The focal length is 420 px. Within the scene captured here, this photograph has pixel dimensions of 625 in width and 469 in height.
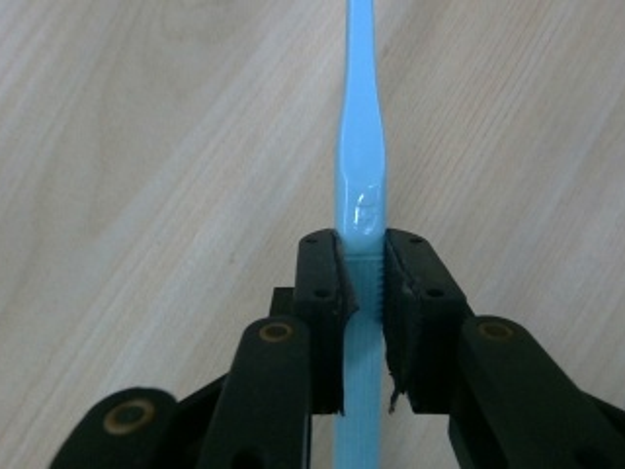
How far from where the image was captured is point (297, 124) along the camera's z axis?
0.146m

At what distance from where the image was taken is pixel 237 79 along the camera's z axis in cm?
14.7

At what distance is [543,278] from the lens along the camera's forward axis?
14.3 cm

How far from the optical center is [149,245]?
0.147m

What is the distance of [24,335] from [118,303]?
34 mm

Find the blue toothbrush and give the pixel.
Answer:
[360,147]

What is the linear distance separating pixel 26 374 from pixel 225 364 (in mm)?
68

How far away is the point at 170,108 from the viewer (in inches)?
5.83

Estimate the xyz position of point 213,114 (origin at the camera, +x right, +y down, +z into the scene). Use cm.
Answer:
(-3.4, -4.2, 14.7)

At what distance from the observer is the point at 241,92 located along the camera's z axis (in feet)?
0.483

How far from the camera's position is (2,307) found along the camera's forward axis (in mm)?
147

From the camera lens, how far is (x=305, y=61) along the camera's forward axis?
0.147 m

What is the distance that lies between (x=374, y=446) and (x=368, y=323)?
3.1cm

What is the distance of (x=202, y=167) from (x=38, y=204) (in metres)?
0.058

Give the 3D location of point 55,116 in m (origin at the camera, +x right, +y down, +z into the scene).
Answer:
(-0.090, -0.041, 0.149)
